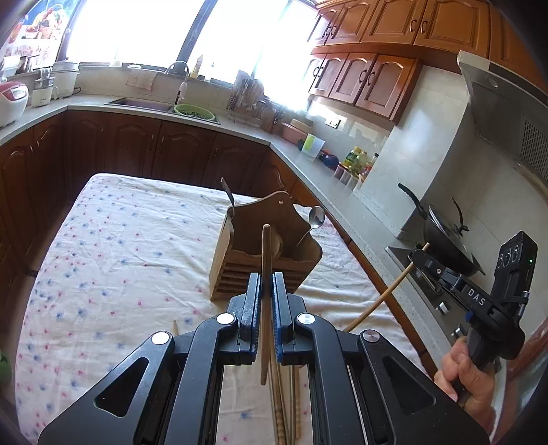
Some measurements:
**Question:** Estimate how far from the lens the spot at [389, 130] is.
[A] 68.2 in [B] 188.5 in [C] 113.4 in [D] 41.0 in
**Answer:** D

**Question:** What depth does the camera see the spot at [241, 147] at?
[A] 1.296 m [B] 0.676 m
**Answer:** A

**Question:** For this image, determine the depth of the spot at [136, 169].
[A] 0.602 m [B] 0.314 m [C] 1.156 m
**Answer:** C

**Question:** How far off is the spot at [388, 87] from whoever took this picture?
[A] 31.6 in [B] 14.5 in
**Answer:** A

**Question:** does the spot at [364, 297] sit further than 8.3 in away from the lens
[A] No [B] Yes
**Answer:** B

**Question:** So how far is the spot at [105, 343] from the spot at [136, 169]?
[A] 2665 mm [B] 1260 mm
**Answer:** B

